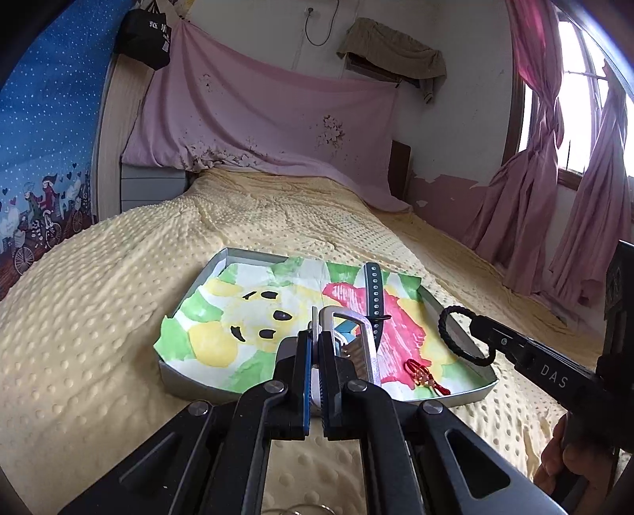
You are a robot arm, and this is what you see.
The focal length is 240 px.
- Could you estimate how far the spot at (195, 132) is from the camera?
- The spot at (195, 132) sits about 104.2 centimetres away.
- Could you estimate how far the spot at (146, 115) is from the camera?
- The spot at (146, 115) sits about 89.4 centimetres away.
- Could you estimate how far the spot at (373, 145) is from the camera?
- The spot at (373, 145) sits about 149.8 centimetres away.
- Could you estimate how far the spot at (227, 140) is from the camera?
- The spot at (227, 140) sits about 113.5 centimetres away.
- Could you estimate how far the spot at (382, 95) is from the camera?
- The spot at (382, 95) sits about 136.4 centimetres away.
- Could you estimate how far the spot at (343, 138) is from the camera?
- The spot at (343, 138) sits about 144.8 centimetres away.
